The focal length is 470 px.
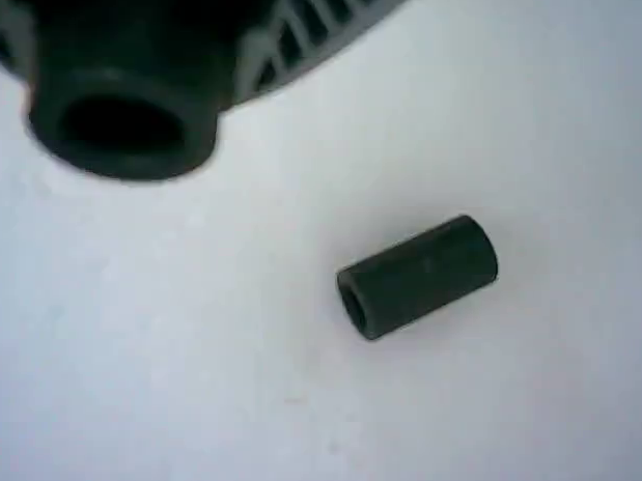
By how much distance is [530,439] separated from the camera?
0.246 meters

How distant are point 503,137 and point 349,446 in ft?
0.596

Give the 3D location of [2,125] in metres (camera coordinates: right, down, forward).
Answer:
(-0.169, -0.061, 0.247)

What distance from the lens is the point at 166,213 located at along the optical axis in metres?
0.253

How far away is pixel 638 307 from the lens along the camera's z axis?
248 mm

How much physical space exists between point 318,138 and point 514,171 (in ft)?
0.340

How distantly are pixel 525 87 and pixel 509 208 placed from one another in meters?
0.064

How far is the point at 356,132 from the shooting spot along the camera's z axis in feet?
0.816

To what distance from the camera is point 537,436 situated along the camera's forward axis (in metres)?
0.246

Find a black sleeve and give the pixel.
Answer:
(121, 126)

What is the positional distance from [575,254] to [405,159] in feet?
0.330

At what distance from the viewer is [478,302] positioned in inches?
9.79

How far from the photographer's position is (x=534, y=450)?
0.806 ft

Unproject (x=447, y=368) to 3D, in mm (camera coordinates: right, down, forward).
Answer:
(66, 67, 248)

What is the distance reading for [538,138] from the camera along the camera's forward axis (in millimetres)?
248
